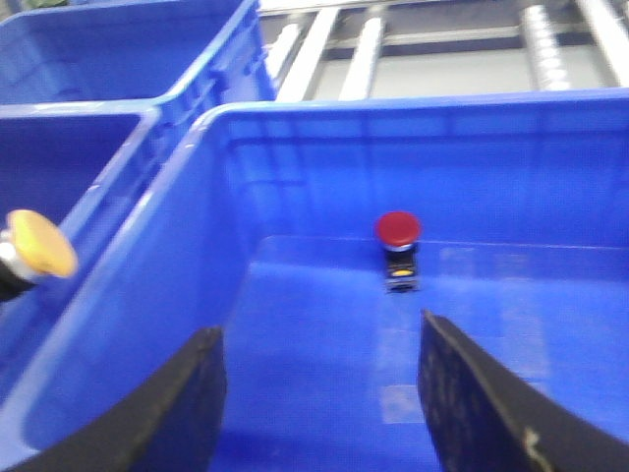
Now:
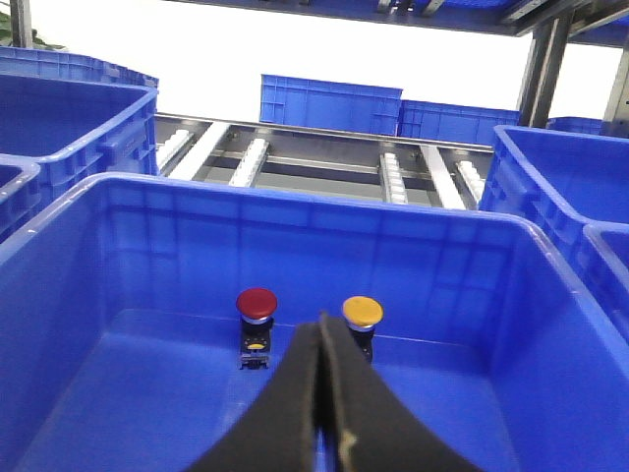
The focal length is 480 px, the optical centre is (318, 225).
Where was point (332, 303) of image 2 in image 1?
[484, 217]
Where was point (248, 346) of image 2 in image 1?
[393, 273]
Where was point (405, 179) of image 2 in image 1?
[556, 36]
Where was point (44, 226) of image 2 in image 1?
[175, 177]
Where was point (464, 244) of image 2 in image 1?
out of view
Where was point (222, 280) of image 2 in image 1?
[356, 202]
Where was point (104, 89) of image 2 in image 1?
[203, 2]
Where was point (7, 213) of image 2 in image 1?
[139, 166]
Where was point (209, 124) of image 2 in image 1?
[317, 13]
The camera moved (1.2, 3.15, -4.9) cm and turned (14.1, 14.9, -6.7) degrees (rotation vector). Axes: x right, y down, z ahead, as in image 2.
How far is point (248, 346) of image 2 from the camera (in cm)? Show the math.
In image 1: (393, 273)
Lens distortion: small
Without the rotation = (393, 273) rotated by (-14.1, -14.9, 6.7) degrees = (254, 399)
Shift in y = 399 - 346 = 53 px
Pixels from centre = 399 - 225 = 174 px
Depth = (focal length · move down - pixels from centre · move ahead) / shift = (480 · 3.15 - 174 · (-4.9)) / 53 = (1512 - (-852.6)) / 53 = 2364.6 / 53 = 44.6 cm
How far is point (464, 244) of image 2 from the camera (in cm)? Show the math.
In image 1: out of view, so can't triangulate
Depth by eye ≈ 45.6 cm
